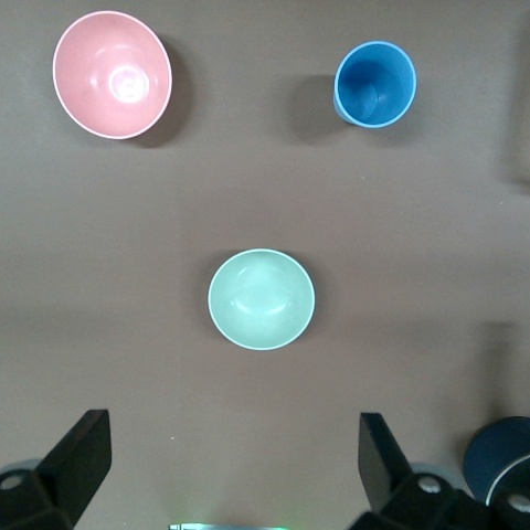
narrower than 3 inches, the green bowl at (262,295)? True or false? false
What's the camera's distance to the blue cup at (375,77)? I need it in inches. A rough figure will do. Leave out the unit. 20
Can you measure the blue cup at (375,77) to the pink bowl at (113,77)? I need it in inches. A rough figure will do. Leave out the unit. 12
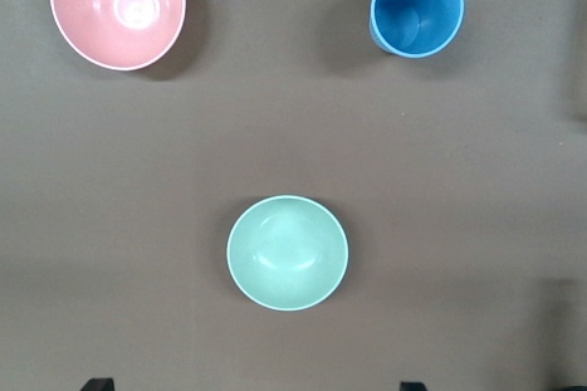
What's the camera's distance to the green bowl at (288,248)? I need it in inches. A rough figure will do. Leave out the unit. 23
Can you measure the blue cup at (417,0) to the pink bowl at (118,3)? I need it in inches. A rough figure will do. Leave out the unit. 13
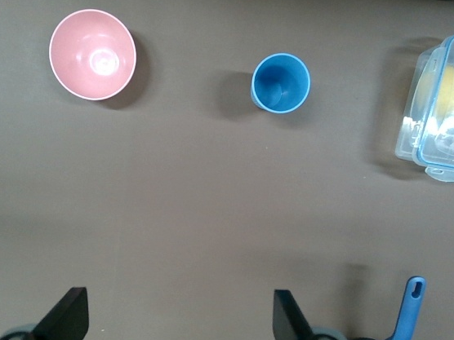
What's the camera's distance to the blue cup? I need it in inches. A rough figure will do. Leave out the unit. 21
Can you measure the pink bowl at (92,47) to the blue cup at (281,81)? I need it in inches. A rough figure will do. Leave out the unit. 13
